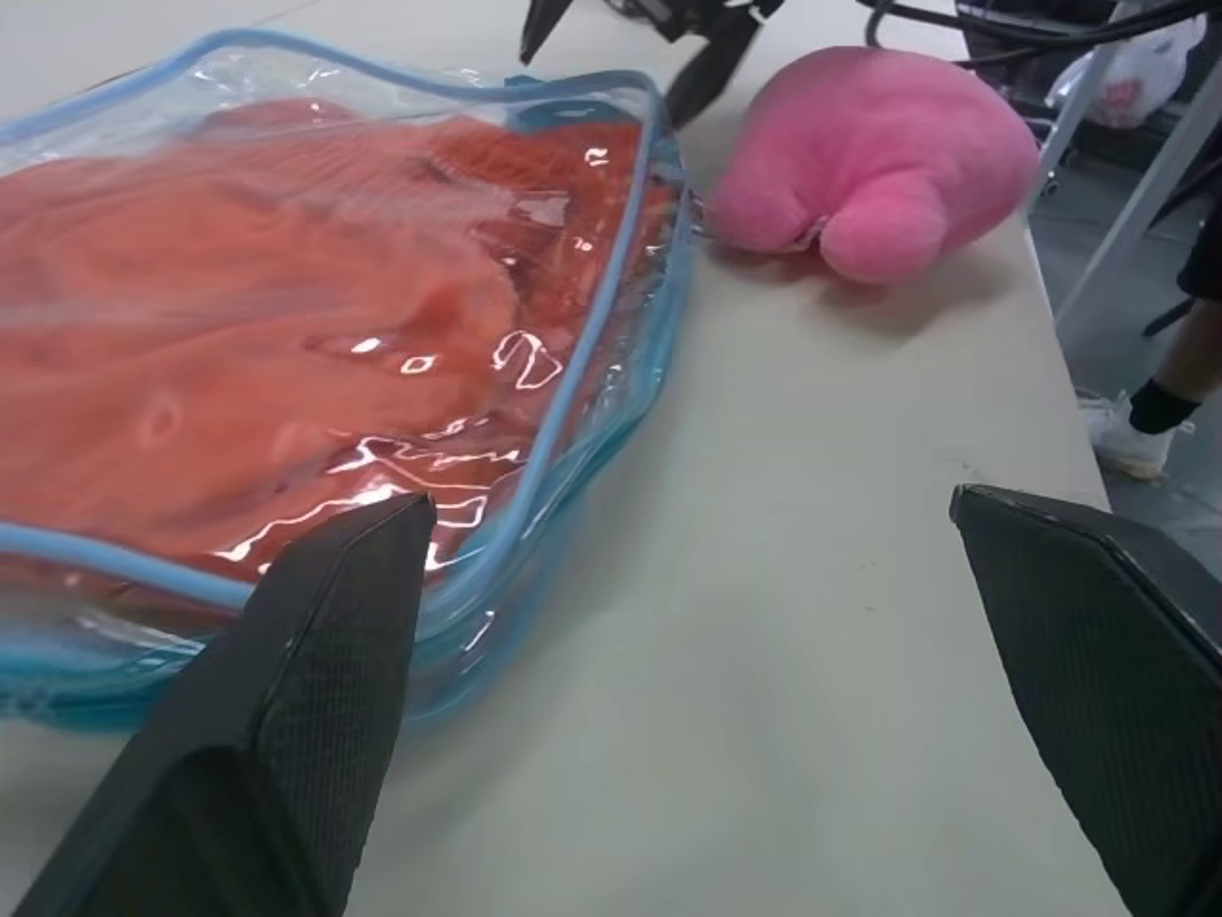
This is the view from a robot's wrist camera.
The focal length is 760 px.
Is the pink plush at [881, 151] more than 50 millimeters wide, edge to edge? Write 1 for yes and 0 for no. 1
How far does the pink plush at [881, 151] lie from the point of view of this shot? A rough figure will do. around 24 centimeters
